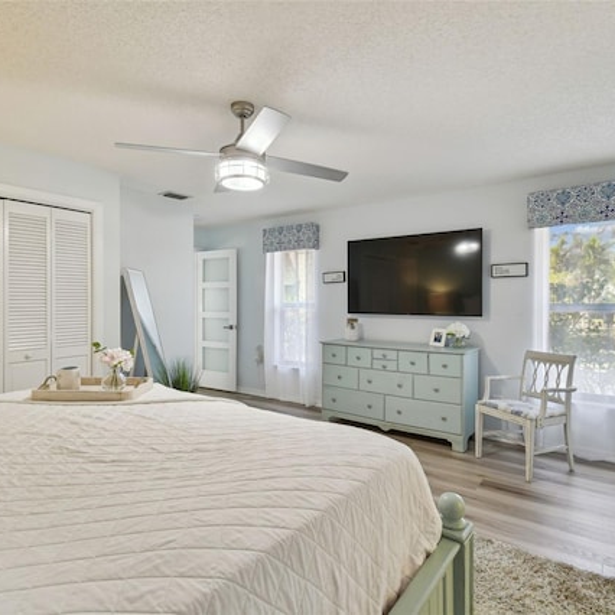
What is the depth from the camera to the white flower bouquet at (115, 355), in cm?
242.8
